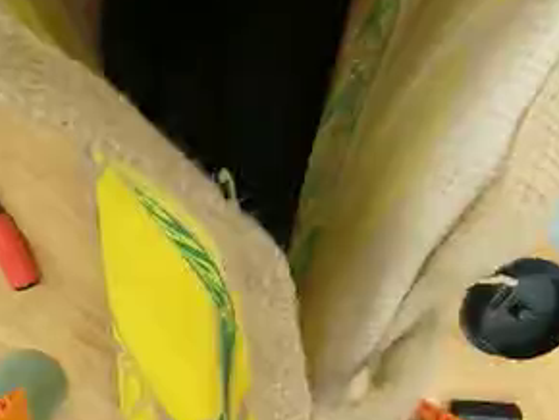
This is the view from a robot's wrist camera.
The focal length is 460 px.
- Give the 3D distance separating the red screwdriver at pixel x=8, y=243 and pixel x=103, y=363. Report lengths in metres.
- 0.143 metres
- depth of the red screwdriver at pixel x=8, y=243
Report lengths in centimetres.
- 36.6 centimetres
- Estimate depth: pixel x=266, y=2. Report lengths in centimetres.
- 34.4 centimetres
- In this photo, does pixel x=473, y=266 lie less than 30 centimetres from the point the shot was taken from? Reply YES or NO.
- YES
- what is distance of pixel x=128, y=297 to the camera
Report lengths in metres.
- 0.316 metres
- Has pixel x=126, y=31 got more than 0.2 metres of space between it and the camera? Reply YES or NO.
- YES
